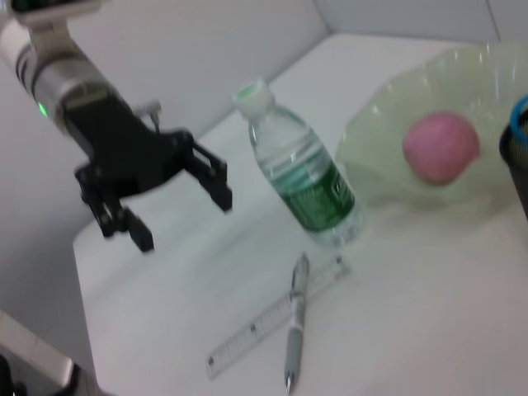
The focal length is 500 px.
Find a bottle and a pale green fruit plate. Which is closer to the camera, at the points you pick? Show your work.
Bottle: pixel (294, 160), depth ~ 42.9 cm
Pale green fruit plate: pixel (477, 82), depth ~ 50.9 cm
Compare the depths: 42.9 < 50.9
Closer: bottle
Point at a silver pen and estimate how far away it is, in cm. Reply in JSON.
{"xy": [299, 284], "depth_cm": 46.0}
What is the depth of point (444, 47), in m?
0.664
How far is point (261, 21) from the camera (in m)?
0.880
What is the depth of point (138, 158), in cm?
40.0
